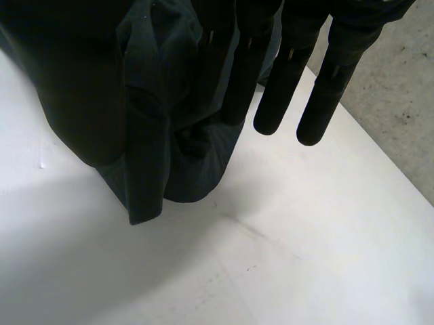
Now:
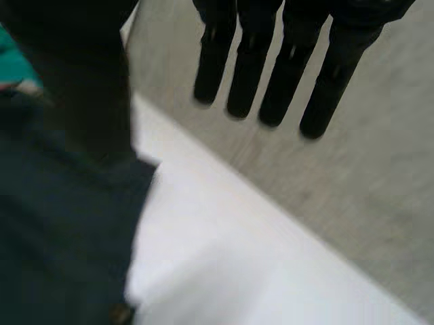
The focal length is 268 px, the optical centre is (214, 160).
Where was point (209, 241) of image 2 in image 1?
[286, 133]
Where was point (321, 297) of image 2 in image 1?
[399, 228]
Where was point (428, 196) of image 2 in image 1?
out of view
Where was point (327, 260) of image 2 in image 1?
[410, 195]
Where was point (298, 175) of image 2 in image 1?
[403, 91]
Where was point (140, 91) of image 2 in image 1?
out of view
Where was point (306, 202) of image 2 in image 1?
[401, 126]
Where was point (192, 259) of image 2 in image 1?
[265, 144]
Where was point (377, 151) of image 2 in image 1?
out of view
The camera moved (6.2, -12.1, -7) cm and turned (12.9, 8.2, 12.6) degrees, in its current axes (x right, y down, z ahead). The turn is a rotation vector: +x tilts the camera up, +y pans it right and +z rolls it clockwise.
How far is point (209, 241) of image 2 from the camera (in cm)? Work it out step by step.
In image 1: (286, 133)
Lens distortion: small
Corrected for the turn = (286, 133) rotated by (-12.9, -8.2, -12.6) degrees = (245, 183)
Shift in y = 183 - 241 = -58 px
Pixels from centre = 183 - 160 = 23 px
Depth = (focal length * move down - pixels from centre * move ahead) / shift = (268 * (-12.1) - 23 * (-7)) / (-58) = (-3242.8 - (-161)) / (-58) = -3081.8 / (-58) = 53.1 cm
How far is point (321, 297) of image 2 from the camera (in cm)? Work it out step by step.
In image 1: (399, 228)
Lens distortion: small
Corrected for the turn = (399, 228) rotated by (-12.9, -8.2, -12.6) degrees = (373, 249)
Shift in x = 373 - 321 = 52 px
Pixels from centre = 373 - 214 = 159 px
Depth = (focal length * move right - pixels from centre * move ahead) / shift = (268 * 6.2 - 159 * (-7)) / 52 = (1661.6 - (-1113)) / 52 = 2774.6 / 52 = 53.4 cm
